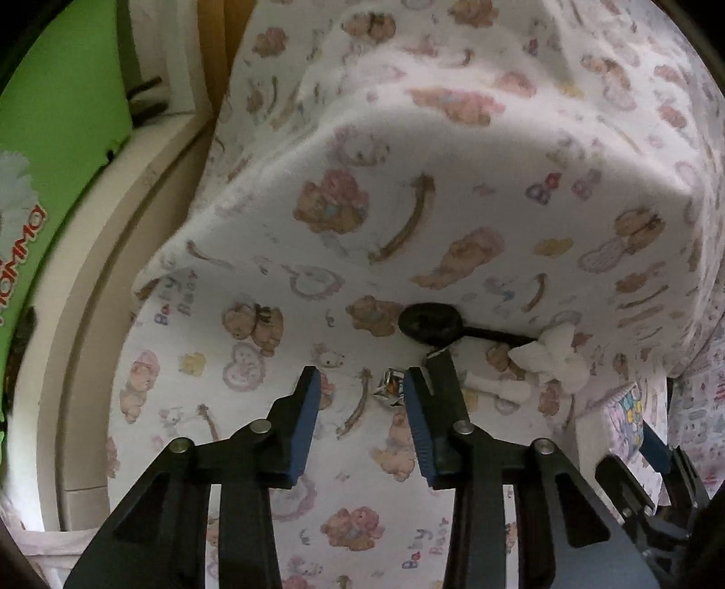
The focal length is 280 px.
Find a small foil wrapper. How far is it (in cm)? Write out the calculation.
Pixel: (391, 388)
Edges: (388, 406), (389, 368)
Span in the image = sqrt((389 - 388)^2 + (406 - 368)^2) = 38 px
Real span ≈ 2.2 cm
Distance = focal length * real span / span in the image = 280 * 2.2 / 38 = 16.2 cm
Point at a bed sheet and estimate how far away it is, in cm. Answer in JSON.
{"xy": [317, 204], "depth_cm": 9.0}
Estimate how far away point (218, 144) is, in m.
0.229
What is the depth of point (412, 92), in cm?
7.3
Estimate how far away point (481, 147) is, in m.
0.069
